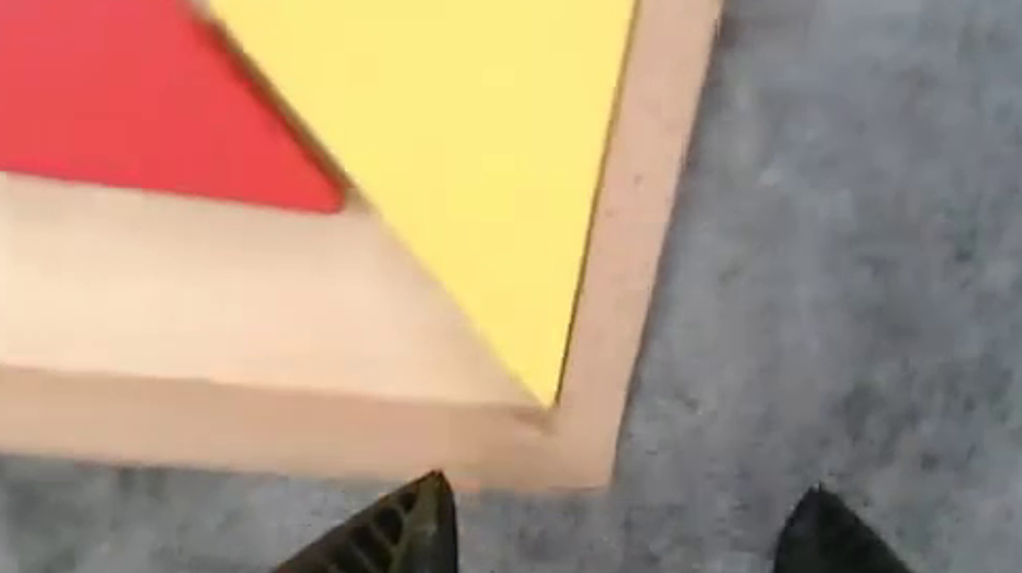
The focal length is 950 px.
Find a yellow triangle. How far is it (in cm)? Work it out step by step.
Pixel: (475, 62)
Edge pixels: (244, 53), (611, 128)
Size in pixels = √((611 - 244)² + (128 - 53)²) = 375 px
Real size ≈ 4.8 cm
Distance = focal length × real size / size in pixels = 950 × 4.8 / 375 = 12.2 cm
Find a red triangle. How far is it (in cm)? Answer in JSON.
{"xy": [30, 41], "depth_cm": 11.4}
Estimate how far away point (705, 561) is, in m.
0.170
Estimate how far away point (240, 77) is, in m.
0.120
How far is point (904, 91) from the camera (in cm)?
13.9
